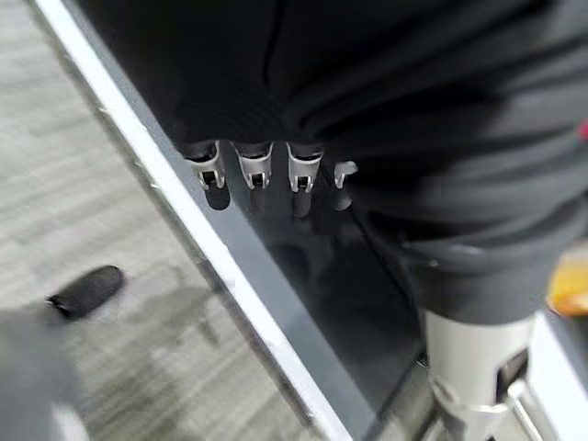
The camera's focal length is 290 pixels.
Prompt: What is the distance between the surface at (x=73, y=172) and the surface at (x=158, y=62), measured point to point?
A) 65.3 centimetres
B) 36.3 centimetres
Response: A) 65.3 centimetres

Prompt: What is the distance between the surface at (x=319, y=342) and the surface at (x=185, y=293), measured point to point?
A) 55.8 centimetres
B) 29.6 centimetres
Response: B) 29.6 centimetres

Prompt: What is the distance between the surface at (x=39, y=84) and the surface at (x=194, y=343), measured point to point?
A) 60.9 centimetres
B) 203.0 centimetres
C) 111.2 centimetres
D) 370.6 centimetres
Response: A) 60.9 centimetres

